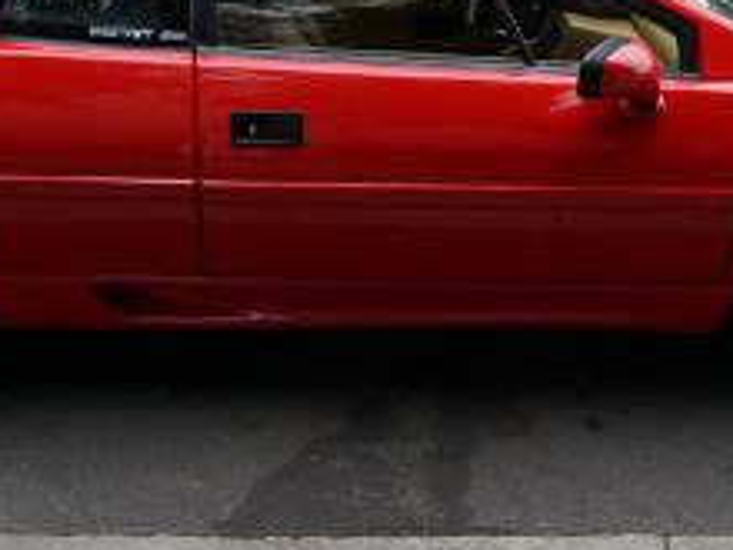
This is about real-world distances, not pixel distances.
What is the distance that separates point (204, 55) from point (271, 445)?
106cm

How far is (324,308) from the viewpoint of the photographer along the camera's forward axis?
4.02m

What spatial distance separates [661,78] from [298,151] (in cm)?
96

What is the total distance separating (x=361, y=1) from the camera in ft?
12.6

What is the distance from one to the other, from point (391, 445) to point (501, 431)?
0.32 meters

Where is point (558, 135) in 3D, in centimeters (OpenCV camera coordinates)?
(49, -36, 379)

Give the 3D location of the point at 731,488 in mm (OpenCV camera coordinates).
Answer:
(940, 546, 3908)

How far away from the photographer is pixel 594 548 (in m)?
3.60

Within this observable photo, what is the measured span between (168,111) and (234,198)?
0.28m

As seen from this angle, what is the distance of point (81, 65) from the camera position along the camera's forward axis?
3.73 metres

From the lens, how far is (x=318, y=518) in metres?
3.69

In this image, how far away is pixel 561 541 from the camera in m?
3.62

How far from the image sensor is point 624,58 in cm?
365

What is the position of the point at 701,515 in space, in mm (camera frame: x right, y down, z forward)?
(836, 596, 3789)

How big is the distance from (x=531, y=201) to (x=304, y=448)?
2.93 feet

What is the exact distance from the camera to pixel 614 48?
12.3 feet

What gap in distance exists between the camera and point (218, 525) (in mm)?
3649

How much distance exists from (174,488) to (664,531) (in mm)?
1223
